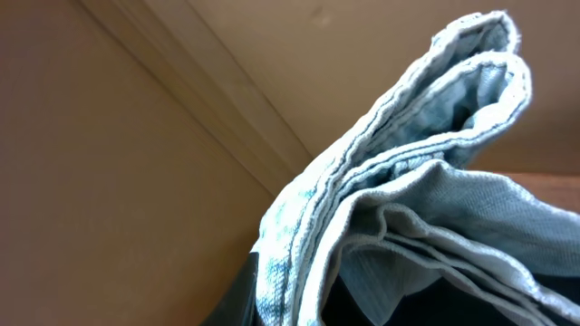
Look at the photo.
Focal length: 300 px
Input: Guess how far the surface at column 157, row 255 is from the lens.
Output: 0.419 m
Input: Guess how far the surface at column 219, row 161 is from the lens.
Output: 0.463 m
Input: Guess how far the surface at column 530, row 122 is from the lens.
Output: 0.261 m
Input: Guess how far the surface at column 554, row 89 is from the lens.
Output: 0.226 m
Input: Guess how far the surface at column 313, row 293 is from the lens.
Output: 0.068 m
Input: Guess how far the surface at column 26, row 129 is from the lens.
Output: 0.316 m
